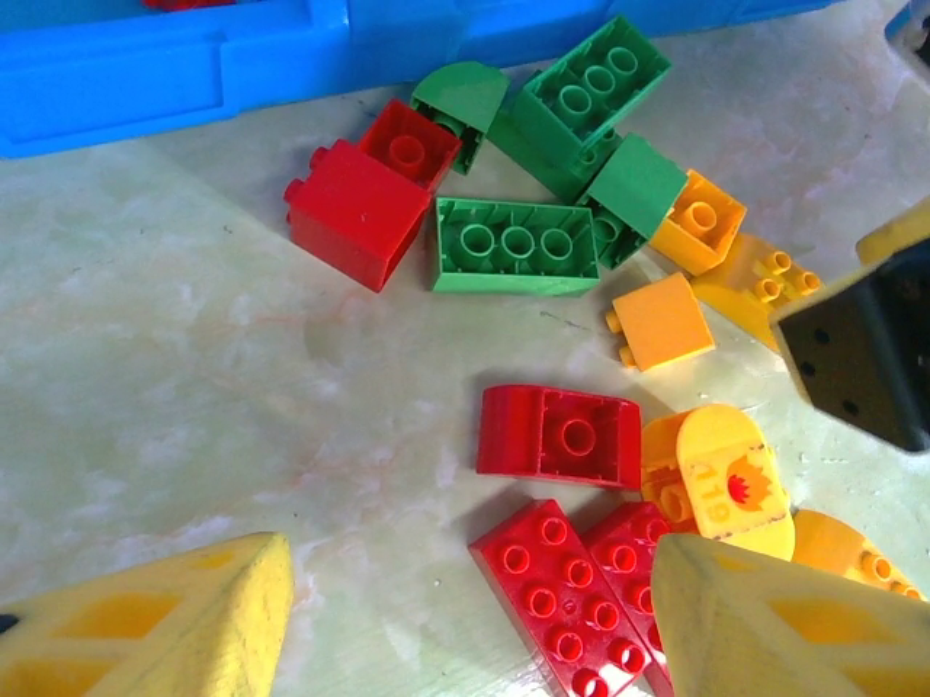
Input: Seen in this image, does the gripper lie right or left of the green brick near (576,100)?
Output: left
Input: Is the green lego near (459,98) outside the sphere of radius 0.07 m centered on the gripper fingertips? Reply YES or NO.
Output: YES
Input: Does the gripper overshoot the green brick near (576,100) with its fingertips when it advances 0.3 m in its pointing direction? Reply YES or NO.
Output: YES
Input: Which vertical image direction should the gripper follow to keep its distance from the green brick near (576,100)?
Output: down
